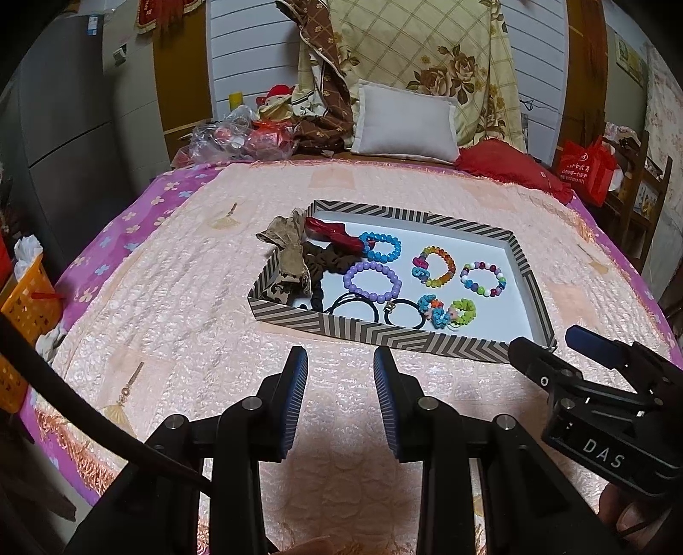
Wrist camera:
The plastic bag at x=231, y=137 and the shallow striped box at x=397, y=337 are 96.7 cm apart.
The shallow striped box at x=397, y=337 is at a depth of 23.7 cm.
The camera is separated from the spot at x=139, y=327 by 26.5 cm.
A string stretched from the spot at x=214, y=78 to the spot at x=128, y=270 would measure 111.3 cm.
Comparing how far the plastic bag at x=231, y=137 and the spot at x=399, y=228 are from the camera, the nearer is the spot at x=399, y=228.
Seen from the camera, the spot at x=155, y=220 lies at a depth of 47.7 cm.
